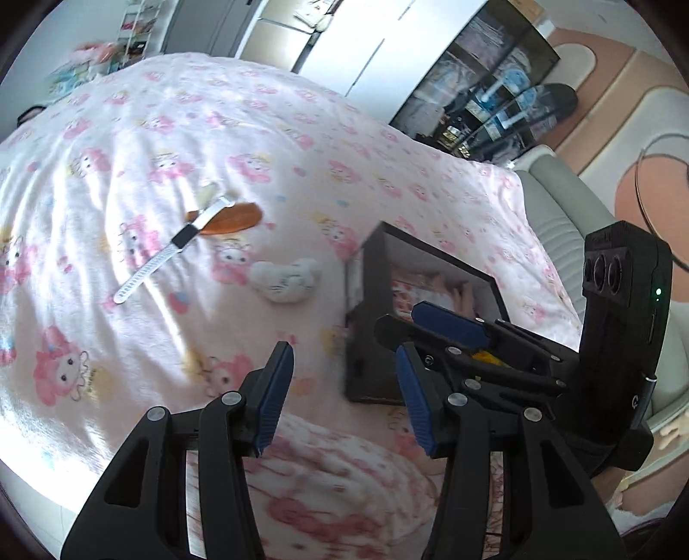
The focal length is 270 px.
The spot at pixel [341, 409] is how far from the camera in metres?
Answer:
About 0.298 m.
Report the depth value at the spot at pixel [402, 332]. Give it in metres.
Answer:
The camera is 0.137 m from the spot at pixel [402, 332].
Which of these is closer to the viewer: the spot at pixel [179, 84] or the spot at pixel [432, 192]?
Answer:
The spot at pixel [179, 84] is in front.
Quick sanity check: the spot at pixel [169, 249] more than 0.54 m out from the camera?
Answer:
No
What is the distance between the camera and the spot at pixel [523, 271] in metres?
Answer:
Its depth is about 0.743 m.
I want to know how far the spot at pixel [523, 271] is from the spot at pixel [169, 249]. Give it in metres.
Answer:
That's roughly 0.948 m.
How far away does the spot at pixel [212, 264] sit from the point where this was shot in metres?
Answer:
Estimated at 0.316 m.
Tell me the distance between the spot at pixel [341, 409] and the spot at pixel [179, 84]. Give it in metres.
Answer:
I get 0.889 m.
